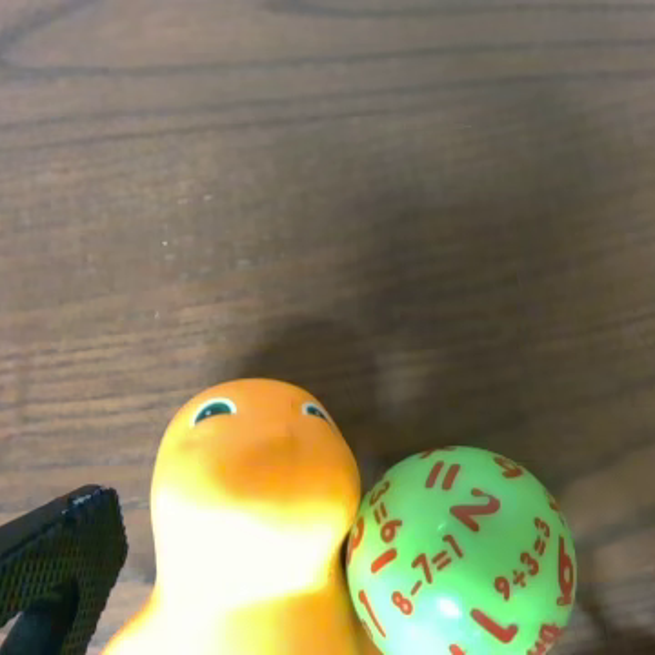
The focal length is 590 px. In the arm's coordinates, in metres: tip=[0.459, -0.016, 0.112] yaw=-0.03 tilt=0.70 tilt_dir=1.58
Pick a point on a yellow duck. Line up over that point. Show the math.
Yellow duck: pixel (257, 475)
Going straight down, the gripper lands at: (402, 520)
Error right in the picture ≈ -0.037 m
Error up in the picture ≈ 0.011 m
Picture right, in the arm's axes = (cos(yaw), sin(yaw)) = (cos(-0.03), sin(-0.03)) = (1.000, -0.030)
Picture up, in the arm's axes = (-sin(yaw), cos(yaw)) = (0.030, 1.000)
Move = error right × picture right + error up × picture up = -0.037 × (1.000, -0.030) + 0.011 × (0.030, 1.000) = (-0.037, 0.012) m
New position = tip + move = (0.459, -0.016) + (-0.037, 0.012) = (0.422, -0.004) m
Distance to move = √((-0.037)² + 0.012²) = 0.039 m
Lined up already (within 0.02 m)? 0.039 ≥ 0.02, so no
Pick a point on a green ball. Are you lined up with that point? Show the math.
Green ball: pixel (463, 574)
Going straight down, the gripper lands at: (402, 520)
Error right in the picture ≈ 0.015 m
Error up in the picture ≈ -0.012 m
Picture right, in the arm's axes = (cos(yaw), sin(yaw)) = (cos(-0.03), sin(-0.03)) = (1.000, -0.030)
Picture up, in the arm's axes = (-sin(yaw), cos(yaw)) = (0.030, 1.000)
Move = error right × picture right + error up × picture up = 0.015 × (1.000, -0.030) + (-0.012) × (0.030, 1.000) = (0.015, -0.012) m
New position = tip + move = (0.459, -0.016) + (0.015, -0.012) = (0.474, -0.028) m
Distance to move = √(0.015² + (-0.012)²) = 0.019 m
Lined up (within 0.02 m)? 0.019 < 0.02, so yes
